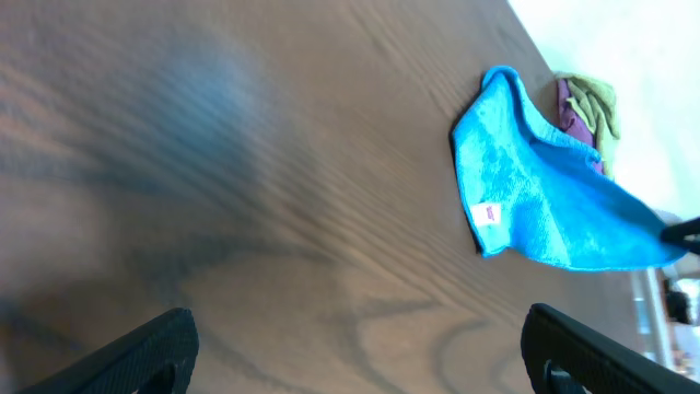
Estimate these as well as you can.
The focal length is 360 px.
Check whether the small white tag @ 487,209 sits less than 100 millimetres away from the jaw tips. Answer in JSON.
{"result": false}
